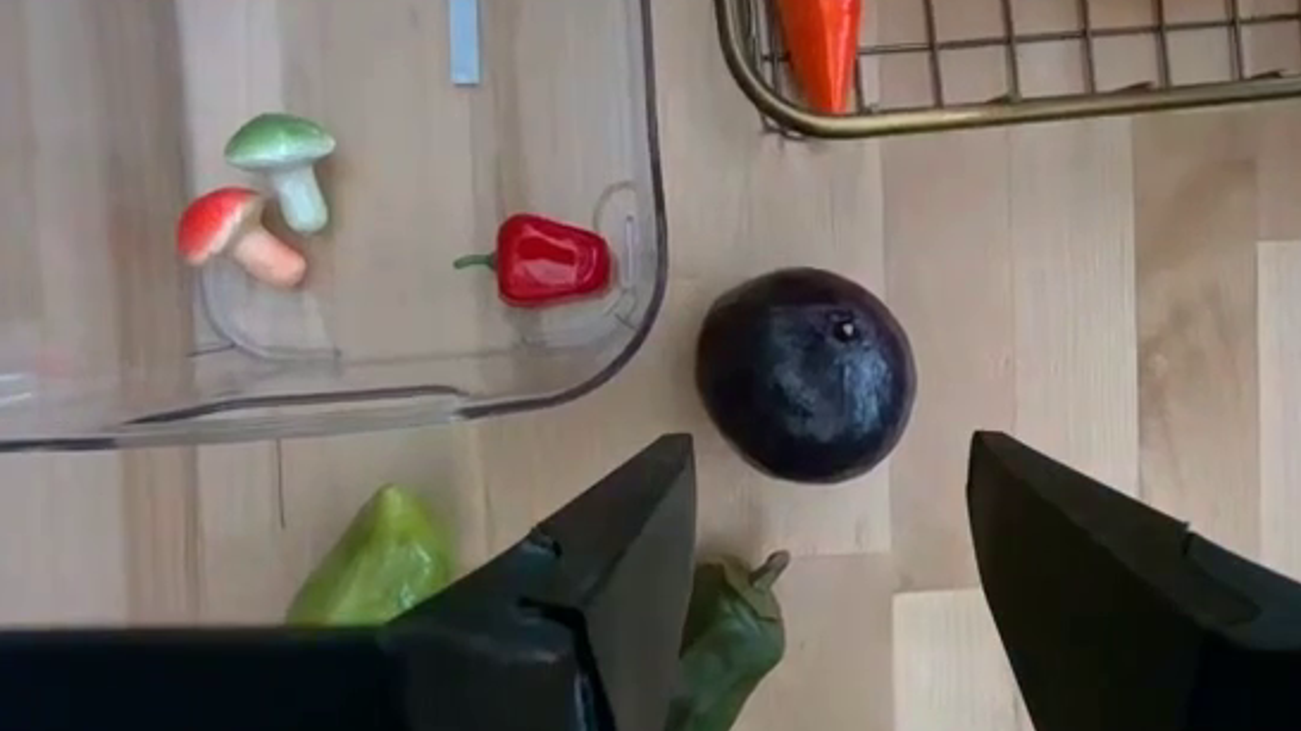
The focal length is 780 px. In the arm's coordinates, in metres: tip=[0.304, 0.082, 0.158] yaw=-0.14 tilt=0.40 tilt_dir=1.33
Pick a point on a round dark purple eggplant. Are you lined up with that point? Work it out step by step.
Round dark purple eggplant: at (806, 372)
Going straight down, the gripper lands at: (773, 437)
Error right in the image ≈ 0.009 m
Error up in the image ≈ 0.018 m
Image right, in the arm's axes = (cos(yaw), sin(yaw)) = (cos(-0.14), sin(-0.14)) = (0.990, -0.140)
Image up, in the arm's axes = (-sin(yaw), cos(yaw)) = (0.140, 0.990)
Move = error right * image right + error up * image up = 0.009 * (0.990, -0.140) + 0.018 * (0.140, 0.990) = (0.011, 0.017) m
Target = tip + move = (0.304, 0.082) + (0.011, 0.017) = (0.315, 0.099) m
Length of the move = sqrt(0.011^2 + 0.017^2) = 0.02025 m
Lined up (within 0.02 m)? 0.02025 >= 0.02, so no
